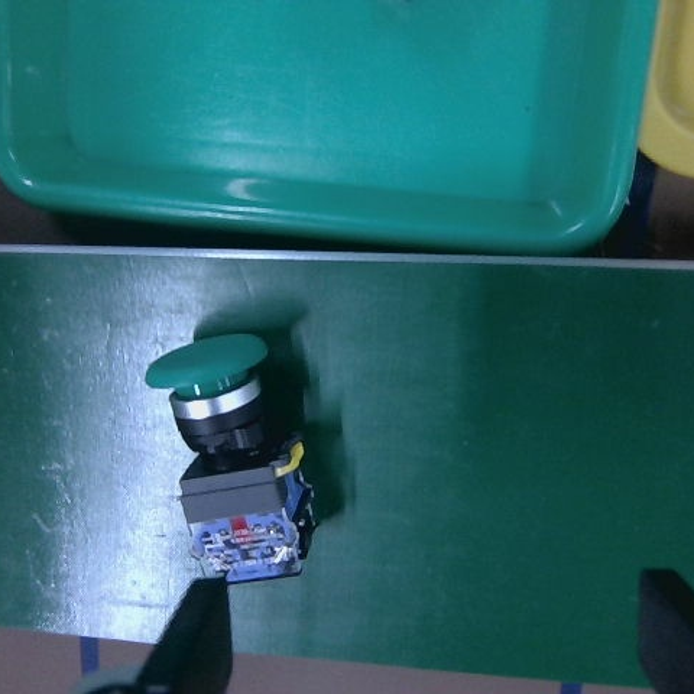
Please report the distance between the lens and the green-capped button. Roughly 19.9 cm.
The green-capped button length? Roughly 3.6 cm.
